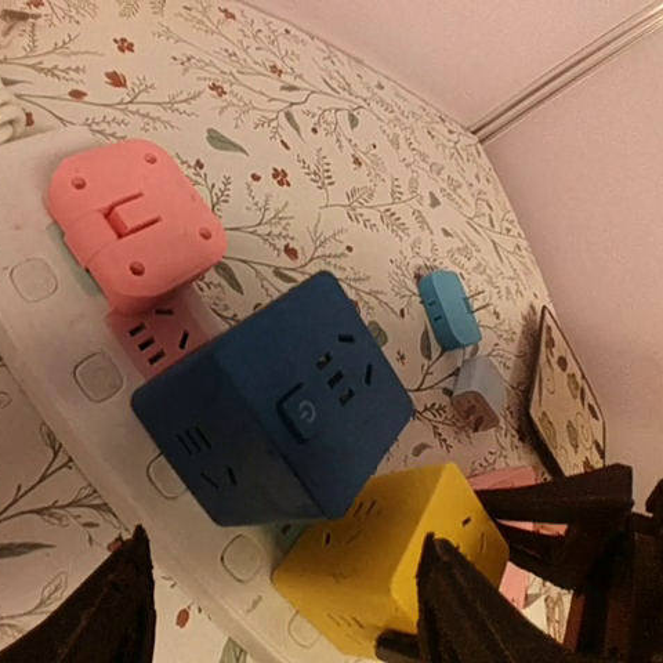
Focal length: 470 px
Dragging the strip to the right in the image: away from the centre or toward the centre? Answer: Toward the centre
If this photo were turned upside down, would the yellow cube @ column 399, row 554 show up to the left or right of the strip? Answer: Left
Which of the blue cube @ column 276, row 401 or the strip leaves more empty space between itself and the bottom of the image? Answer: The strip
